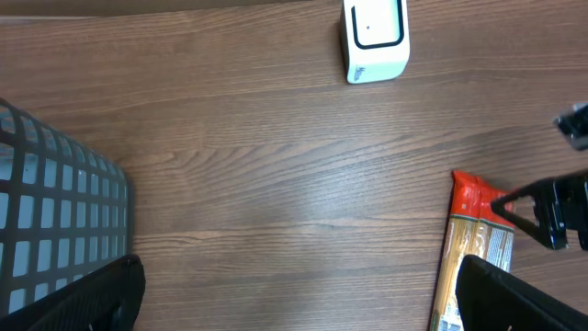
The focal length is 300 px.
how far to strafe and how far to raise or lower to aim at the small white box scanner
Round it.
Right: 11 cm, then up: 8 cm.
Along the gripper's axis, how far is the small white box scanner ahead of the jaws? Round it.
40 cm.
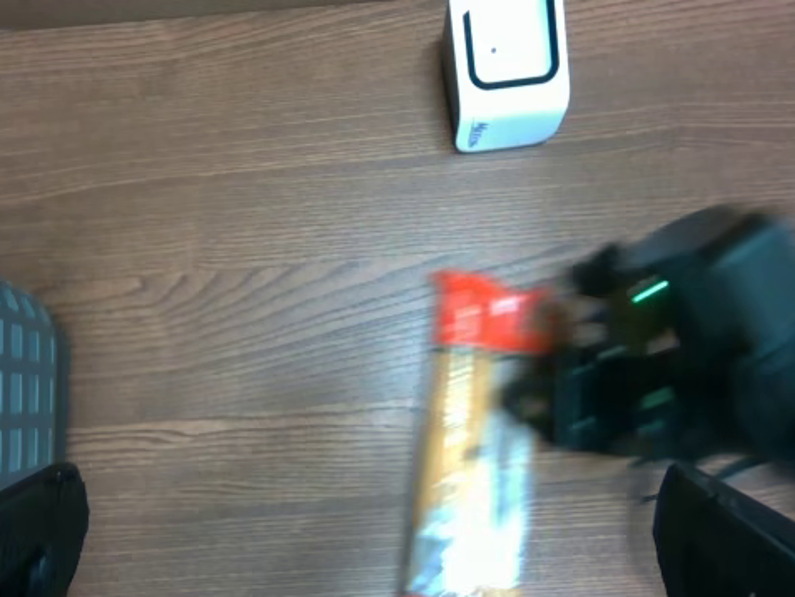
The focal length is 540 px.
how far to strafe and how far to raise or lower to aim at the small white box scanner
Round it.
Right: 11 cm, then up: 8 cm.
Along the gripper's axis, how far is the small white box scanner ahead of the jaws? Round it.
40 cm.
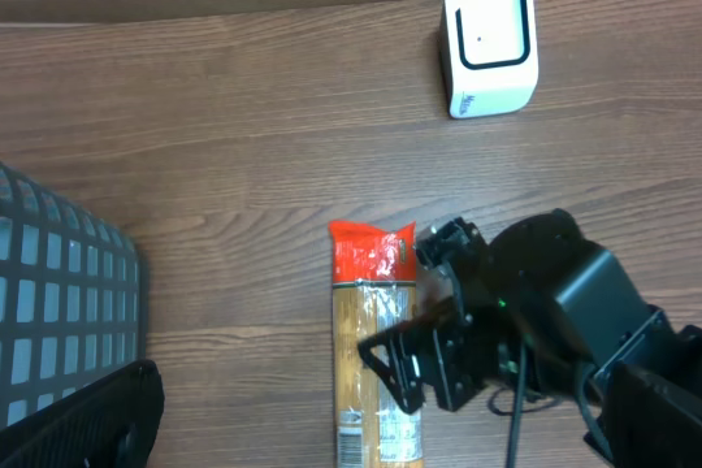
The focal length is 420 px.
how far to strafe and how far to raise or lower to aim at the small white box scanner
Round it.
Right: 11 cm, then up: 8 cm.
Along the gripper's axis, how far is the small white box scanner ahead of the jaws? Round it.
40 cm.
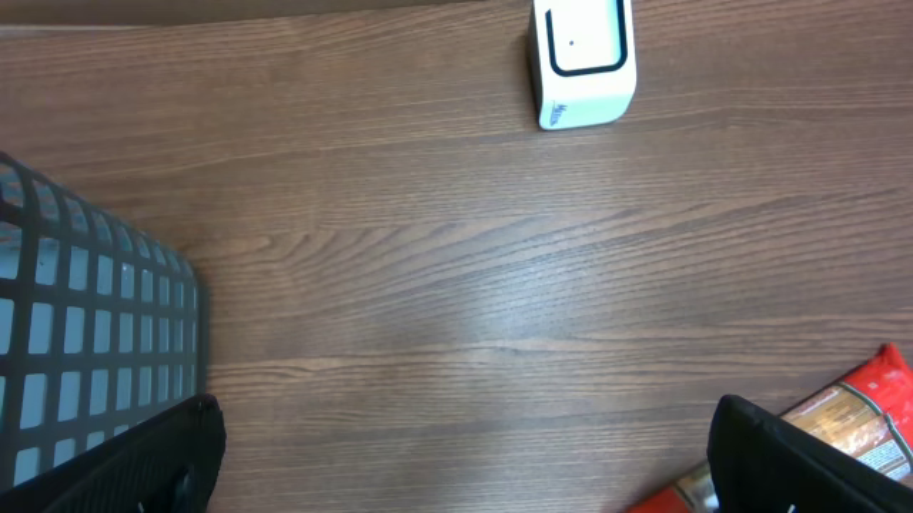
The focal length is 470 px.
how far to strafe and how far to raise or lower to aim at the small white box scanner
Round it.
Right: 11 cm, then up: 8 cm.
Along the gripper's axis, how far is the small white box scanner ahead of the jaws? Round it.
40 cm.
